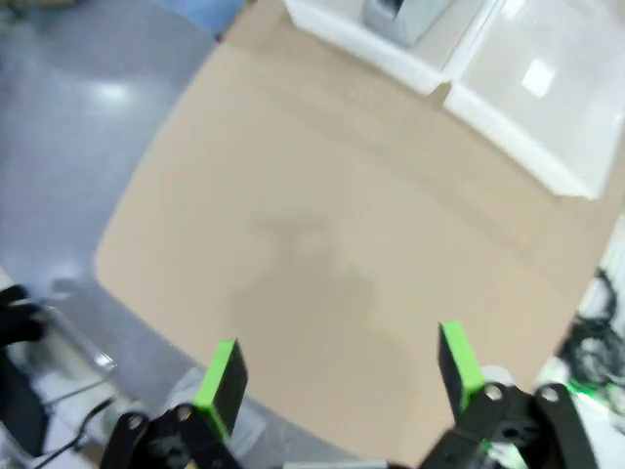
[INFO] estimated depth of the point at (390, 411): 15.8 inches
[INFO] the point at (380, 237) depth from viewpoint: 15.7 inches
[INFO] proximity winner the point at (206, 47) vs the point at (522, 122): the point at (522, 122)
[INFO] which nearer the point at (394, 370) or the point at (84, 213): the point at (394, 370)
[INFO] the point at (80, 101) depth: 53.5 inches
